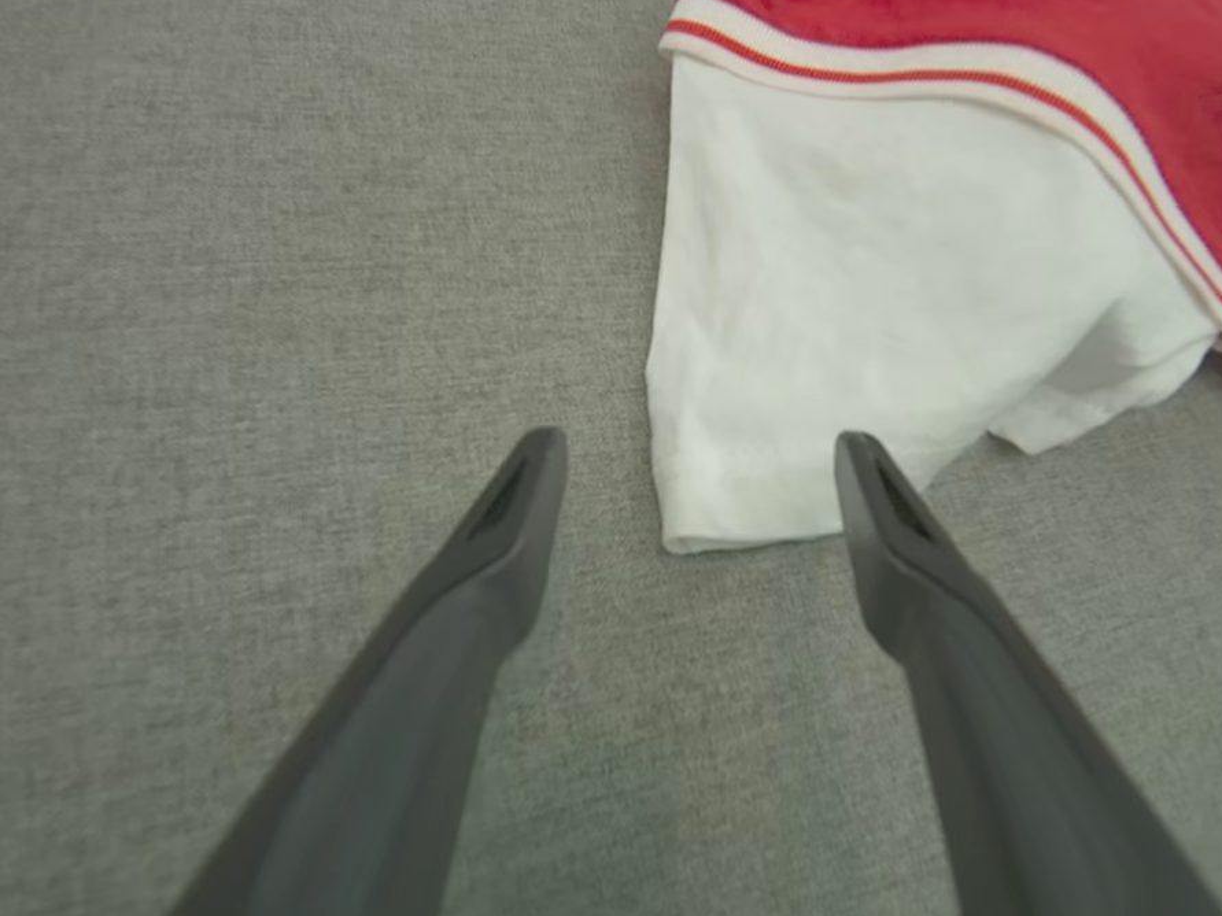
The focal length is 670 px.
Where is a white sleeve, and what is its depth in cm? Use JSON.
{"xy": [920, 294], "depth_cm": 13.7}
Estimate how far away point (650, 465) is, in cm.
13.4
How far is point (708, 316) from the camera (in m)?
0.142
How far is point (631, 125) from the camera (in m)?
0.174
